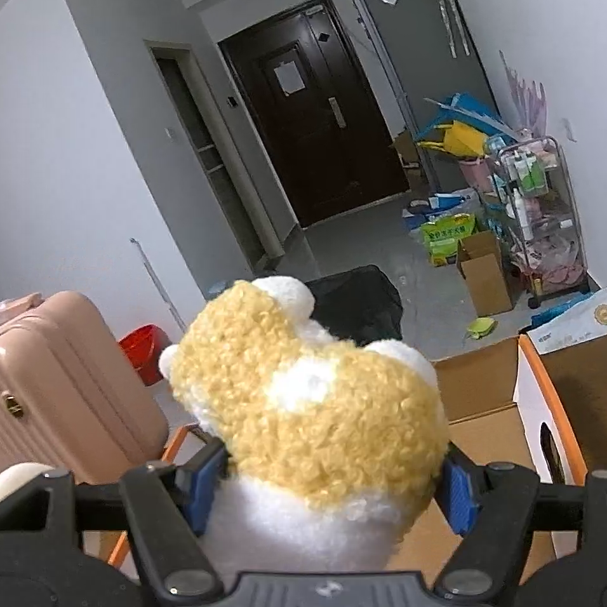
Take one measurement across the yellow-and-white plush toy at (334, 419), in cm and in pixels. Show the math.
True span ≈ 5.6 cm
Edges: (226, 445), (438, 395)
Span in the image = √((438 - 226)² + (445 - 395)²) = 218 px
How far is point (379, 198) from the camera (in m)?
4.601
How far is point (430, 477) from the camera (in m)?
0.112
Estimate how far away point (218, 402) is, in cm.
12.7
